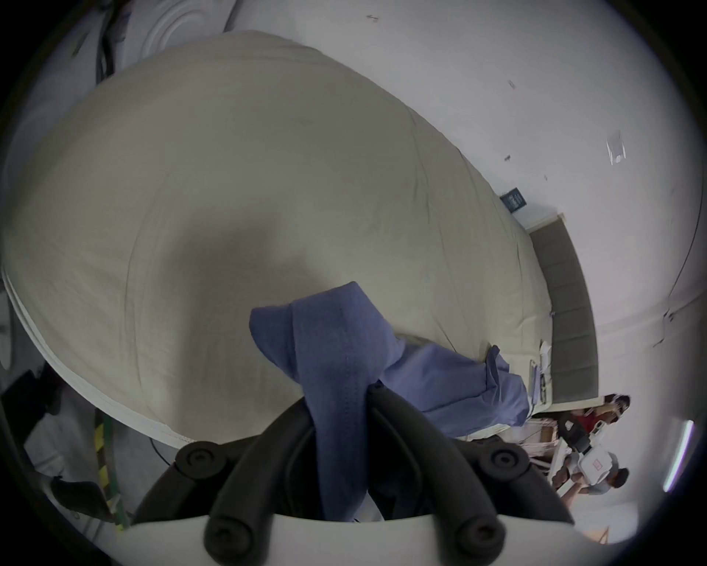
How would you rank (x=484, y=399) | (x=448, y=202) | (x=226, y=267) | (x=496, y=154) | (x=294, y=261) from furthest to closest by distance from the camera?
(x=496, y=154), (x=448, y=202), (x=484, y=399), (x=294, y=261), (x=226, y=267)

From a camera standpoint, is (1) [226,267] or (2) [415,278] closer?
(1) [226,267]

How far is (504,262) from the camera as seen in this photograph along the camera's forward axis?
53.6cm

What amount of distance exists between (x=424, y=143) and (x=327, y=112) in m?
0.351

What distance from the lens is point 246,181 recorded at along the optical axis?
0.759 feet

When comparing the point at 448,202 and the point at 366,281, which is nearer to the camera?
the point at 366,281

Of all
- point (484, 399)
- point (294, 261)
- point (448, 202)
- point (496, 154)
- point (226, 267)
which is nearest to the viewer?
point (226, 267)

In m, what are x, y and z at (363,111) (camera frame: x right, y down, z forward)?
(0.028, -0.477, 0.454)

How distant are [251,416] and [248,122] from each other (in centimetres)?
42.6

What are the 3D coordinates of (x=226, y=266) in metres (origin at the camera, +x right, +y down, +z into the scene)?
(-0.133, -0.018, 0.194)

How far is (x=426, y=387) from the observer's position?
253 mm

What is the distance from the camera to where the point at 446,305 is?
0.335 m

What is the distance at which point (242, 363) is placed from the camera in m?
0.174

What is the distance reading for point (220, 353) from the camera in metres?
0.167

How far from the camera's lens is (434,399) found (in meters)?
0.253

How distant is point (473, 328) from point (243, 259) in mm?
398

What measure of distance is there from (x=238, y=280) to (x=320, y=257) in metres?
0.101

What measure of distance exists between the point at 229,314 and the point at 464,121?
1171 mm

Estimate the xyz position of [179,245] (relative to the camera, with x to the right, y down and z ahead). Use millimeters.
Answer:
(-187, -41, 172)

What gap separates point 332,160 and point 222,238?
22.6 cm

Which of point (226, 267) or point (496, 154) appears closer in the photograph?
point (226, 267)

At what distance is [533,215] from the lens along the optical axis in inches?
41.48

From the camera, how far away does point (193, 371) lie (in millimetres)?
148
